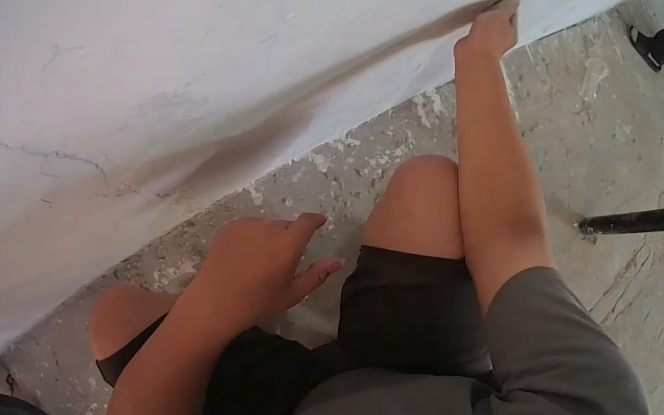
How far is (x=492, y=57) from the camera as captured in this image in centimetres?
35.1

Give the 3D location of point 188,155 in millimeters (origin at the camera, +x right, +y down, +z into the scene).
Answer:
(-165, -57, 372)

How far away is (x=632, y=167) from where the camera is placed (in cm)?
91.8

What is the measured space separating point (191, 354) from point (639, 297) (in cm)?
141.2

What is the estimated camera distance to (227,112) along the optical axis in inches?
13.01

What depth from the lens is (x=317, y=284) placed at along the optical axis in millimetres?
313

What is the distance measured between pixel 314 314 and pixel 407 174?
0.469 meters

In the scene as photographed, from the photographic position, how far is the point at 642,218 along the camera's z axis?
2.203 ft

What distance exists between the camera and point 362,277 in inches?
17.99

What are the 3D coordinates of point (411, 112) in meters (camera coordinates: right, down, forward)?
(0.192, -0.233, 0.814)

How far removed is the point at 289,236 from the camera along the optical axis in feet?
0.952

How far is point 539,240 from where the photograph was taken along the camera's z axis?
12.02 inches

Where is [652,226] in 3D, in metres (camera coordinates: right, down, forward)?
(0.940, 0.080, 0.700)

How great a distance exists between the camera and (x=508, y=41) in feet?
1.206
